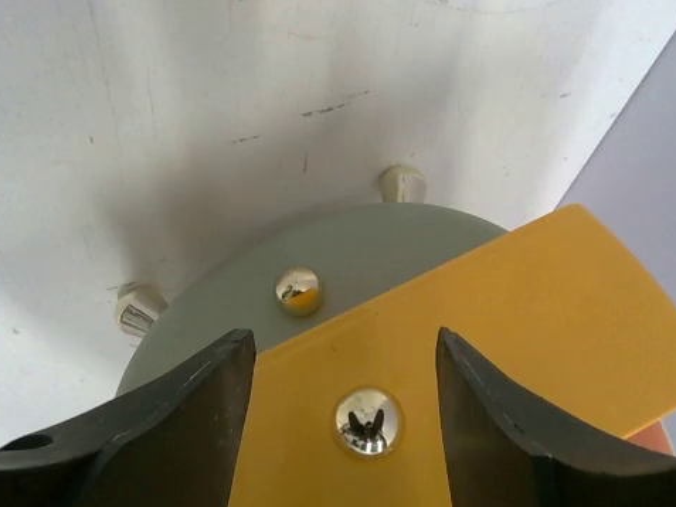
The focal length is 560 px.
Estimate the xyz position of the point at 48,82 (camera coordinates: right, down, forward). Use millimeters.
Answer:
(-95, -56, 190)

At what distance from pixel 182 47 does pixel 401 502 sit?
0.168 meters

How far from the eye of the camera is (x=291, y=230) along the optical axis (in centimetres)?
30.2

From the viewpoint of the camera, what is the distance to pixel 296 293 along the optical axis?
0.255 meters

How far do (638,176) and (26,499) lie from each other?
1.323ft

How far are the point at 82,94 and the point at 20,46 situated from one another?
2.4cm

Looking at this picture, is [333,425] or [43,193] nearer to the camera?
[333,425]

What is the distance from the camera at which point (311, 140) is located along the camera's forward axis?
0.868 ft

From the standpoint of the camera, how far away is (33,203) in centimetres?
22.5

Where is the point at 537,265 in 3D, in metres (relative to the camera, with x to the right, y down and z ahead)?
(0.071, 0.004, 0.195)

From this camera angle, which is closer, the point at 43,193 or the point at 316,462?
the point at 316,462

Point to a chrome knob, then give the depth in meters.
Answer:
[367, 421], 0.169 meters

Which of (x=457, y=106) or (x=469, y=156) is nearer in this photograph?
(x=457, y=106)

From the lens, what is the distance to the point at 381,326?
18.8cm

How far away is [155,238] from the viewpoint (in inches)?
10.71

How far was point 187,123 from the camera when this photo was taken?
22.7 cm

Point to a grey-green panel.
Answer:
(381, 249)

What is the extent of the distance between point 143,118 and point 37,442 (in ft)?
0.537

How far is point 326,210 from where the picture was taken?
0.315 meters
